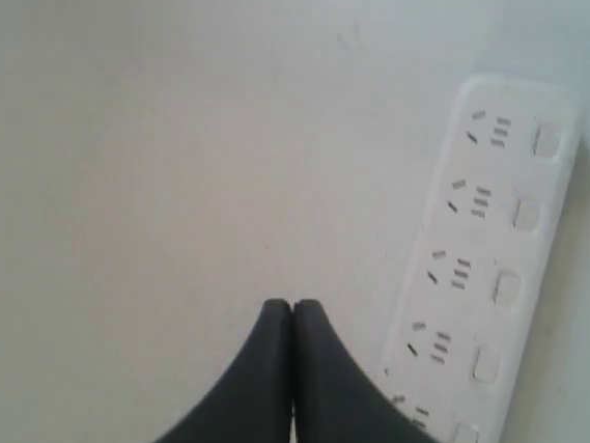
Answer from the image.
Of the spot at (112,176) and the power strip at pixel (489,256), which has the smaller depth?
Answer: the power strip at pixel (489,256)
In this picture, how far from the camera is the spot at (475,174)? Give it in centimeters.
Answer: 30.4 cm
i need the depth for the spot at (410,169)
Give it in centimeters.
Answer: 34.4 cm
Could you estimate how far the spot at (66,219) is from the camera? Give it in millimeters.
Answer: 436 mm
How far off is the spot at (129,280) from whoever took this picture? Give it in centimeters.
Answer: 40.6 cm
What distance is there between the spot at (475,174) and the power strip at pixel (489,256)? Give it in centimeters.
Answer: 4.9 cm
